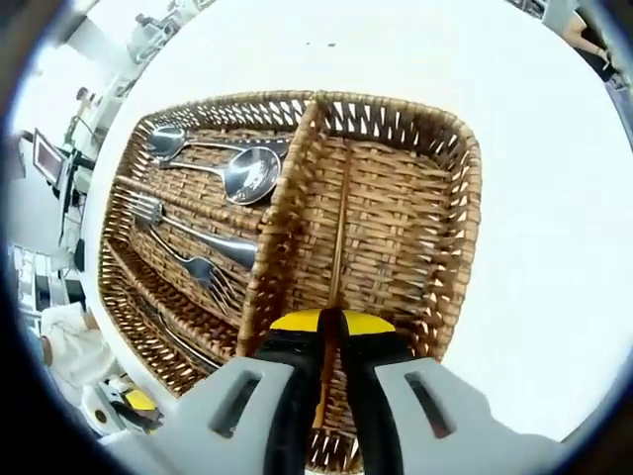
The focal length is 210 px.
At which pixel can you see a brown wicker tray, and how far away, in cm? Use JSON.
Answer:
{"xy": [465, 213], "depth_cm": 8.0}

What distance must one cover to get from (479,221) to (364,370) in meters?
0.076

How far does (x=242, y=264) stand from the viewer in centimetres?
13.8

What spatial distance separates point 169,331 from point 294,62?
0.310m

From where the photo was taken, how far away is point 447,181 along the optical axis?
0.390 ft

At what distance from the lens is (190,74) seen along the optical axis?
22.7cm

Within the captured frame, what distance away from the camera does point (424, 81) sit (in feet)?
0.474

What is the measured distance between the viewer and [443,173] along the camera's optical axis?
0.396 feet

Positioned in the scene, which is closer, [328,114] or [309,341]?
[309,341]

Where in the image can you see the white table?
(554, 148)

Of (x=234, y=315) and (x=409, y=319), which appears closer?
(x=409, y=319)

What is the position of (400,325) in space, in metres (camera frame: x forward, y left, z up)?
(0.114, -0.044, -0.065)

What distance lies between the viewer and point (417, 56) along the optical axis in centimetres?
15.2

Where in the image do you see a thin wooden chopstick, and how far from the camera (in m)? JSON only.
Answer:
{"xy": [340, 233], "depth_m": 0.129}

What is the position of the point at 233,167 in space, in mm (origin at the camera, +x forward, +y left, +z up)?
(144, 72, 40)

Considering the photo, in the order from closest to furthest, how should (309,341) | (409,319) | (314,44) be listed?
(309,341), (409,319), (314,44)

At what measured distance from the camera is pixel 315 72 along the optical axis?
0.546ft

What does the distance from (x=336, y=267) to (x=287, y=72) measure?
19.3cm

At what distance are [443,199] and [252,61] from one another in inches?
10.20

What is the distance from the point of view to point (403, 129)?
112 mm
